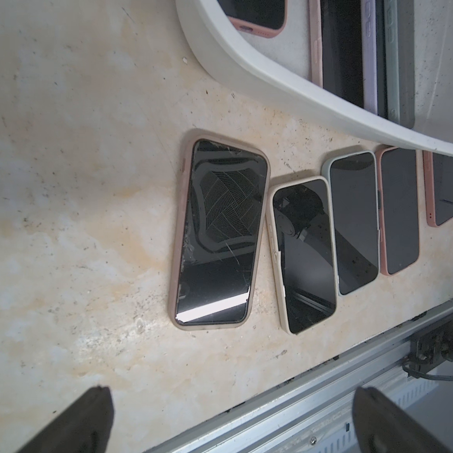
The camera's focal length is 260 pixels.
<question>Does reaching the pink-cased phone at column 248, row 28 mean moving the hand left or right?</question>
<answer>right</answer>
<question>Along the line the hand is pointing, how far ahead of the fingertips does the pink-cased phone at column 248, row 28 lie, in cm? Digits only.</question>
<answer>19.9</answer>
